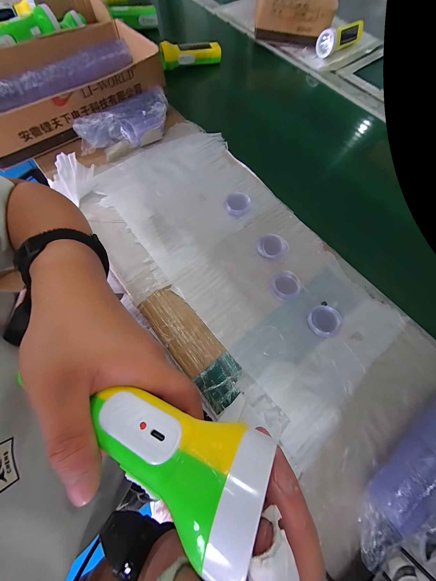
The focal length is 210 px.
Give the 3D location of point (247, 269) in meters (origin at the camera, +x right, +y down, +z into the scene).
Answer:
(0.051, -0.036, 0.362)

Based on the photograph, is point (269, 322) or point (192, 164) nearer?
point (269, 322)

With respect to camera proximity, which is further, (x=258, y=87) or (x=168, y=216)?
(x=258, y=87)

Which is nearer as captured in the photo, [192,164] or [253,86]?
[192,164]

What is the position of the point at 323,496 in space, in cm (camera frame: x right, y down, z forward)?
(13.5, 26.2, 26.4)

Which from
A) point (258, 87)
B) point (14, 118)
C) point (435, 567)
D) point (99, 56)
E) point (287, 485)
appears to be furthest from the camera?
point (258, 87)

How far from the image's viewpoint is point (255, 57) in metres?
0.64

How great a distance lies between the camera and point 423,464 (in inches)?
9.59

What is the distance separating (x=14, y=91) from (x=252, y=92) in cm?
64.6

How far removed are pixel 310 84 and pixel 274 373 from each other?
845mm

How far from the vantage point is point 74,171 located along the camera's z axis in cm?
38.3

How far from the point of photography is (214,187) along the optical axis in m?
0.42

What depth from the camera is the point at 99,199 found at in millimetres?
402

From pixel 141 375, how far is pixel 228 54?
100.8cm

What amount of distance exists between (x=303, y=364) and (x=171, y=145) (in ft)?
1.68

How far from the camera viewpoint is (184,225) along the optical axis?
1.280 ft

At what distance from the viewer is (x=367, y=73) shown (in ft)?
1.84

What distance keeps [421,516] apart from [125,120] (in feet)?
2.44

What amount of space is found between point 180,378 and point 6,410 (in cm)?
14.4

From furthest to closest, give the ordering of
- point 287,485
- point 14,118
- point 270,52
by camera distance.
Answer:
point 270,52 > point 14,118 > point 287,485

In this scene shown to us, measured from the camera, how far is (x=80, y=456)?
9.5 centimetres

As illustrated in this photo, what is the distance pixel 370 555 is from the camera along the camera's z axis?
21.5 cm

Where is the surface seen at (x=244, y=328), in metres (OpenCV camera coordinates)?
(0.042, 0.060, 0.330)
